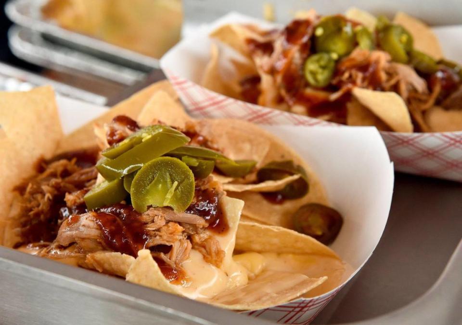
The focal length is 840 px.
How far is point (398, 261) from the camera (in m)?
0.331
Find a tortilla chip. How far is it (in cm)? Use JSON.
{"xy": [263, 154], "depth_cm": 36.3}
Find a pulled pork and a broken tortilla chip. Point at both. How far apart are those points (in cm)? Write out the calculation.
Pulled pork: at (118, 220), depth ≈ 29.3 cm
Broken tortilla chip: at (270, 293), depth ≈ 28.3 cm
Offset across the image ≈ 5.8 cm
Depth offset = 29.3 - 28.3 = 1.0 cm
Distance = √(offset across the image² + depth offset²) = √(5.8² + 1.0²) = 5.9 cm
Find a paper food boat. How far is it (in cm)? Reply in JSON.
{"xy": [341, 183], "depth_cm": 35.7}
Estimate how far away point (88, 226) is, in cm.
29.3
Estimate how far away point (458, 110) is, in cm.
39.7
